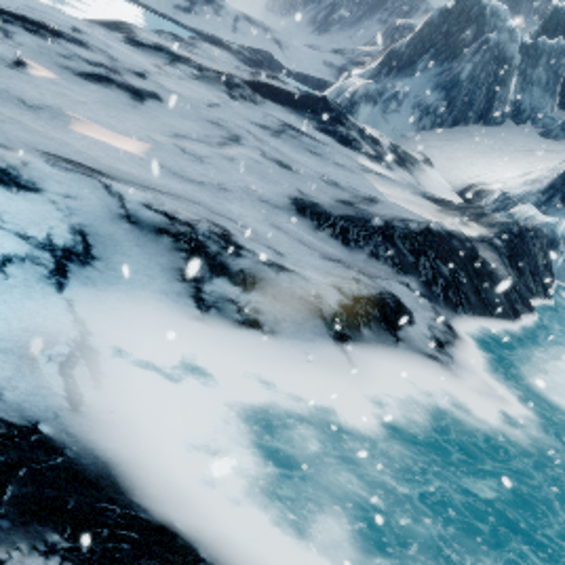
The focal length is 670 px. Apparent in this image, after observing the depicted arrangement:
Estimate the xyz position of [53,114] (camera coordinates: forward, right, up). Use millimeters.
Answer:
(12463, -3930, 2720)

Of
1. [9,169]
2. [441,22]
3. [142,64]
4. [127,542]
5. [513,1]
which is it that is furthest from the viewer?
[513,1]

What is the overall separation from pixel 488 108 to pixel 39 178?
30.5m

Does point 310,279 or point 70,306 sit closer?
point 70,306

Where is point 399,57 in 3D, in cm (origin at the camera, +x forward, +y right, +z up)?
(3707, 584, 1070)

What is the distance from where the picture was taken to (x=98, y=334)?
6.53 metres

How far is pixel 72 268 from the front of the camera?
7360mm

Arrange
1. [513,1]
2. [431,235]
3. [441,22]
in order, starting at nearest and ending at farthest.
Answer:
1. [431,235]
2. [441,22]
3. [513,1]

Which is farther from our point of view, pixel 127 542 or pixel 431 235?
pixel 431 235

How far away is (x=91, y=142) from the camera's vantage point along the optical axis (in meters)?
12.1

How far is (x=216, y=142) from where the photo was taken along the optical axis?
16109mm

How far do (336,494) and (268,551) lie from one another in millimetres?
1397

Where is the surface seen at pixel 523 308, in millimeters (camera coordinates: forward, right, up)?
(15426, 5423, -696)

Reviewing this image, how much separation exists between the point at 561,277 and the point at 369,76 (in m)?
18.5

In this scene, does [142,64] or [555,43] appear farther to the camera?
[555,43]

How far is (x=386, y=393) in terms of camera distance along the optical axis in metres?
8.26

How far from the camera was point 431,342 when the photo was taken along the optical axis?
33.8ft

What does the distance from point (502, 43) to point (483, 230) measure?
2129 cm

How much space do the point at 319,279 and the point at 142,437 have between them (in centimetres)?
520

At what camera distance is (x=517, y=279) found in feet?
56.9

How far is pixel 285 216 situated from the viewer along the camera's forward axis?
43.6ft

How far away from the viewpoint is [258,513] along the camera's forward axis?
5.19m

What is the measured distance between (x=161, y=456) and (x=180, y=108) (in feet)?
46.6
